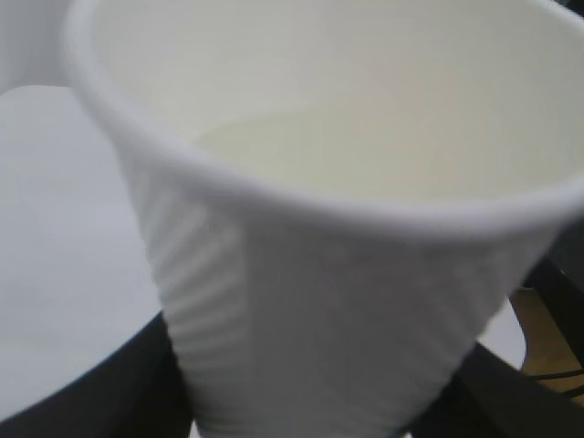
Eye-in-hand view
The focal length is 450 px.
Please report the distance between the lens and the spot at x=578, y=310.
About 283 millimetres

How much extra depth does the spot at x=30, y=147 have over the spot at x=102, y=268?
About 139 millimetres

the depth at the spot at x=18, y=218?
About 386 millimetres

